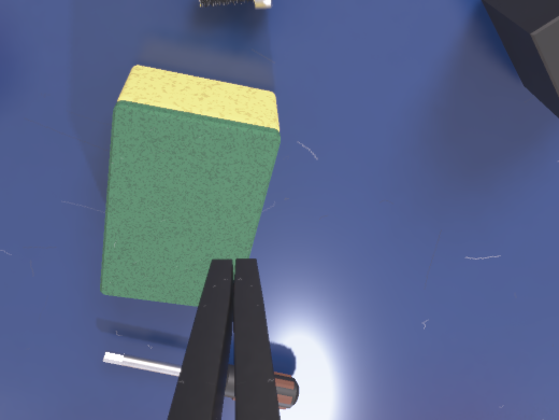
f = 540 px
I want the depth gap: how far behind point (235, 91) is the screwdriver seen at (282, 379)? Approx. 107 mm.
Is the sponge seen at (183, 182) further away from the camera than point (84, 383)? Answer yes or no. No.
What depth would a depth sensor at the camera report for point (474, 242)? Approx. 276 mm.
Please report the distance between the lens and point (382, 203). Approx. 258 mm.
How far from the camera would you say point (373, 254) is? Approx. 277 mm.
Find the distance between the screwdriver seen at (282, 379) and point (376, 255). Approx. 98 mm.
